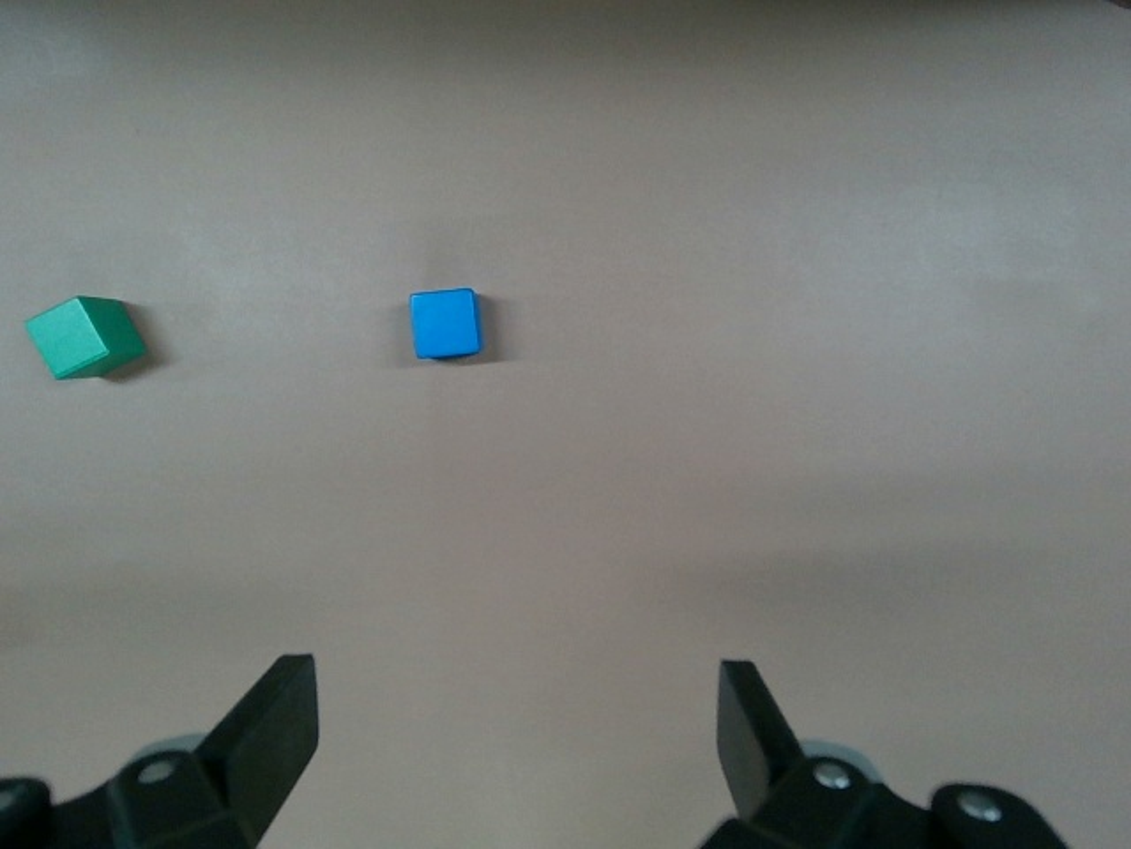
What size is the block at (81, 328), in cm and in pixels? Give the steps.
Physical size ≈ 6.1 cm
Edge pixels: (68, 301), (104, 374)
Apparent size = √((104 − 68)² + (374 − 301)²) = 81 px
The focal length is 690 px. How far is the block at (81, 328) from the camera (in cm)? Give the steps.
Depth = focal length × physical size / apparent size = 690 × 6.1 / 81 = 52.0 cm
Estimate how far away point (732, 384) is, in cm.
58.8
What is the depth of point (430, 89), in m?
0.55
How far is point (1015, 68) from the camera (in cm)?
56.3
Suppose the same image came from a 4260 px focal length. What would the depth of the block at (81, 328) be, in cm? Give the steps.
Depth = focal length × physical size / apparent size = 4260 × 6.1 / 81 = 320.8 cm
